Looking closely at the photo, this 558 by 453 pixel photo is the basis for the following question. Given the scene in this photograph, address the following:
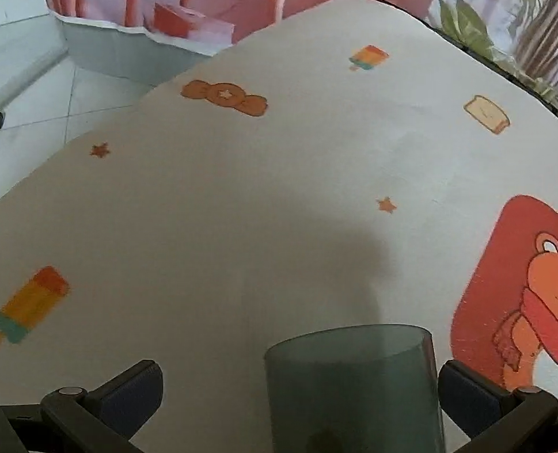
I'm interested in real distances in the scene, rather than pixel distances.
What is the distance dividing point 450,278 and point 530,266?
0.07 m

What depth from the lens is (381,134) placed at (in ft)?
0.97

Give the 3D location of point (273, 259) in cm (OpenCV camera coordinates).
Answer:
(-0.3, 1.7, 22.6)

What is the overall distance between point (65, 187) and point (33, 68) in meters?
1.00

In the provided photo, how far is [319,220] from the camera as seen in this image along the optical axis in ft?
0.80

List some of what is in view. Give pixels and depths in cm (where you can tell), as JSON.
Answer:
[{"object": "red bear mat", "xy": [544, 299], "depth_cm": 24.1}, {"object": "white bench", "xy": [219, 218], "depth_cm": 23.5}, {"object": "translucent grey cup", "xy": [354, 405]}, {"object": "table", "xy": [190, 218], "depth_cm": 23.2}]

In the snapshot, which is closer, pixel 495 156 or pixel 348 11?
pixel 495 156

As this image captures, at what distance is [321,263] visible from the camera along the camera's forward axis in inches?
9.04

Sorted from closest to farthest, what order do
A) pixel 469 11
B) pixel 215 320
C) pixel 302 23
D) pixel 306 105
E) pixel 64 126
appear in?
pixel 215 320 → pixel 306 105 → pixel 302 23 → pixel 469 11 → pixel 64 126

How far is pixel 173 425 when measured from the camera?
173 millimetres

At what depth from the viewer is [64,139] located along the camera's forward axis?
886mm

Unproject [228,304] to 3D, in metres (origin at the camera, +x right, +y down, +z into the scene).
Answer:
(-0.025, 0.038, 0.208)

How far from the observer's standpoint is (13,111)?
914 millimetres

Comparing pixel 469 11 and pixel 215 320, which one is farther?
pixel 469 11

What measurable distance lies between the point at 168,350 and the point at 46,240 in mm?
93

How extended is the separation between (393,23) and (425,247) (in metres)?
0.27

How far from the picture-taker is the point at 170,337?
195mm

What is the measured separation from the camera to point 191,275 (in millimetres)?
214
